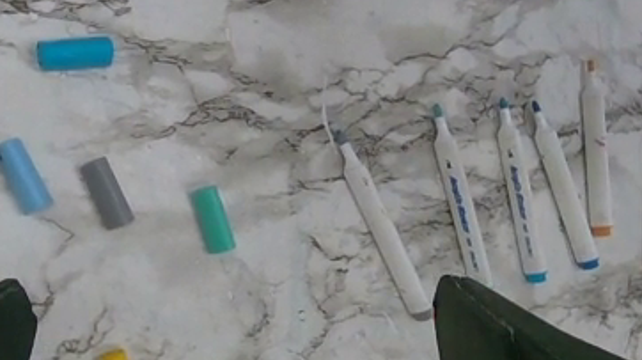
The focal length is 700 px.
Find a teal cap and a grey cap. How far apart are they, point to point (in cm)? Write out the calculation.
Teal cap: at (210, 210), depth ≈ 31.9 cm
Grey cap: at (107, 195), depth ≈ 29.8 cm
Offset in the image plane ≈ 4.3 cm
Depth offset = 31.9 − 29.8 = 2.1 cm
Total distance = √(offset in the image plane² + depth offset²) = √(4.3² + 2.1²) = 4.8 cm
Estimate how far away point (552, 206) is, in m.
0.431
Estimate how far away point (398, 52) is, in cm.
38.0
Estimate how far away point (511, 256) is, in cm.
41.5
